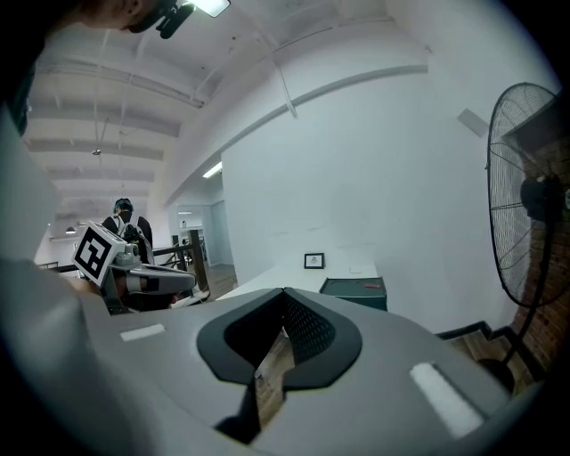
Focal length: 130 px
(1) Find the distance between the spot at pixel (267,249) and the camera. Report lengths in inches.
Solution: Maybe 46.1 in.
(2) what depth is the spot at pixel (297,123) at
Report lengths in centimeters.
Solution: 94.2 cm or so.
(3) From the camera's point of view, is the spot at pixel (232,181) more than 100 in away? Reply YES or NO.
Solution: NO
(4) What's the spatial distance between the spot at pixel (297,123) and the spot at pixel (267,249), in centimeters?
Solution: 110.3 cm or so.
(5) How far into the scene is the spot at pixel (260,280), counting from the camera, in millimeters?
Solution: About 858 mm from the camera.
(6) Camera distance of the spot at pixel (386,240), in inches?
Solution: It's about 28.1 in away.
